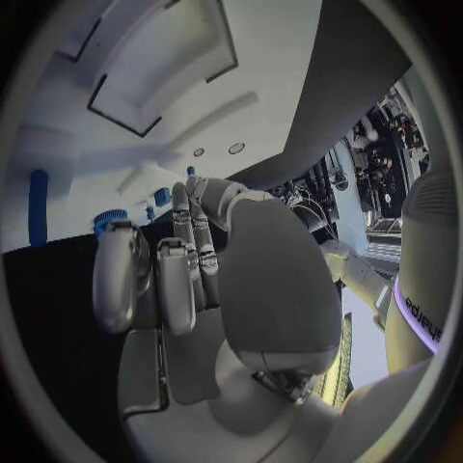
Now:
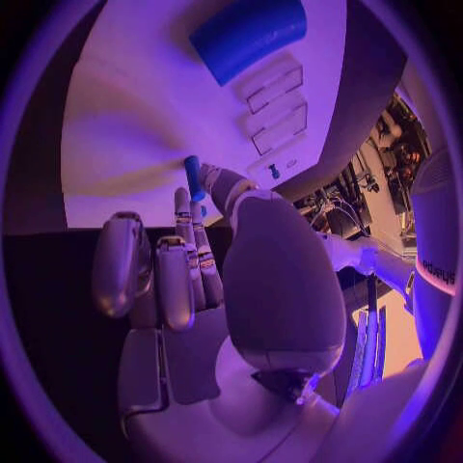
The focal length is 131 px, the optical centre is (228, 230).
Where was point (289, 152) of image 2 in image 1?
[228, 130]
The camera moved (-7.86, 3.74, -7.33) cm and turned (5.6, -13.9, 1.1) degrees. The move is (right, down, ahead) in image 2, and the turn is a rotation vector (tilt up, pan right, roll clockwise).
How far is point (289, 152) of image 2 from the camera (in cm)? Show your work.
Match in image 1: (228, 130)
Lens distortion: too large to triangulate
Depth by eye ≈ 20.0 cm
